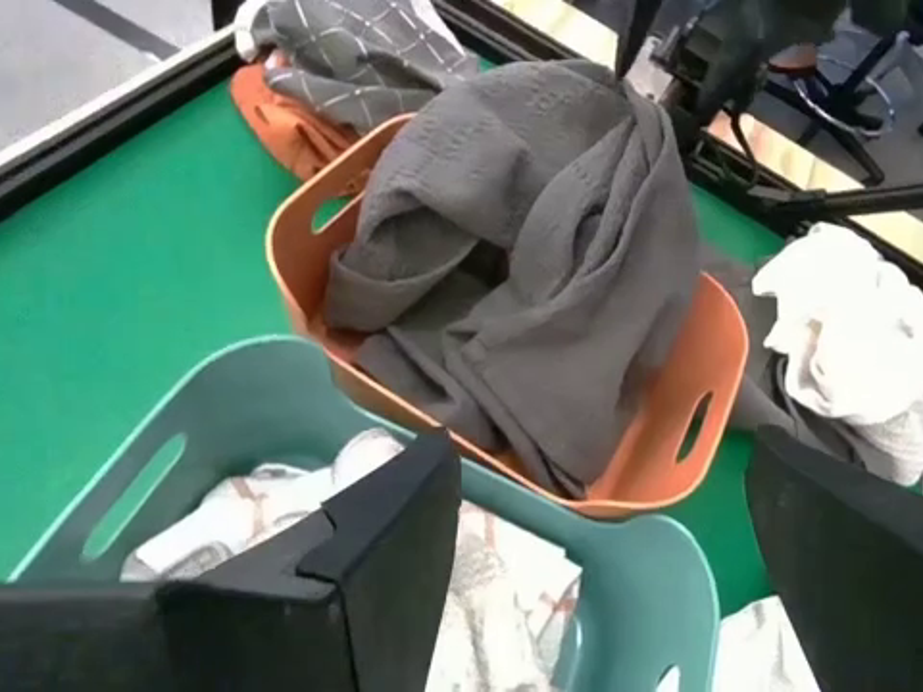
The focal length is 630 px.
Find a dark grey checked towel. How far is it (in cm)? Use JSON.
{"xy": [374, 58], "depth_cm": 47.6}
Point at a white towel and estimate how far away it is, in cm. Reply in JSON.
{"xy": [866, 335], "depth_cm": 48.6}
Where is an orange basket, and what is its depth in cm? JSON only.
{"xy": [656, 471], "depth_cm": 40.1}
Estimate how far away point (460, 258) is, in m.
0.386
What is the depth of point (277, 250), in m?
0.338
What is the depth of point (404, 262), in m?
0.379
